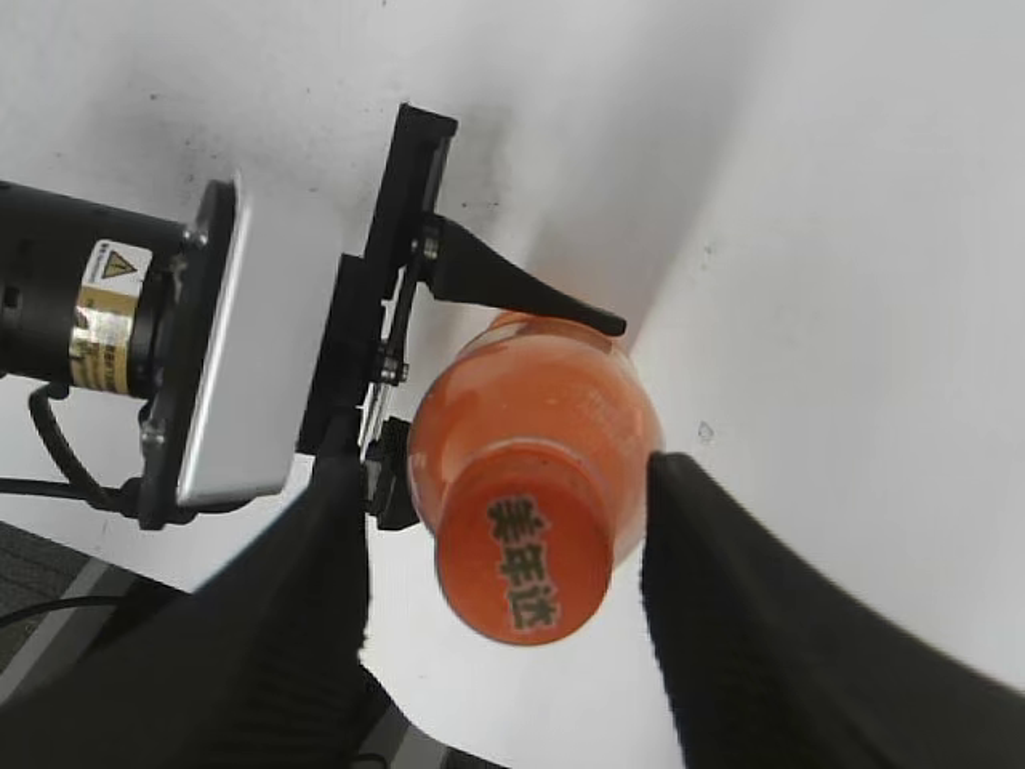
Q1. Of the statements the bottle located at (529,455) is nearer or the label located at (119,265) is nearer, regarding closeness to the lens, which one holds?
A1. the bottle is nearer

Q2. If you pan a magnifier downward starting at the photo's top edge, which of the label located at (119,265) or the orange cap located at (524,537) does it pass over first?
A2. the label

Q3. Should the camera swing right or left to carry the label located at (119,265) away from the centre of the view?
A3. right

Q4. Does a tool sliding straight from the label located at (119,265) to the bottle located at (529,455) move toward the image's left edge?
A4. no

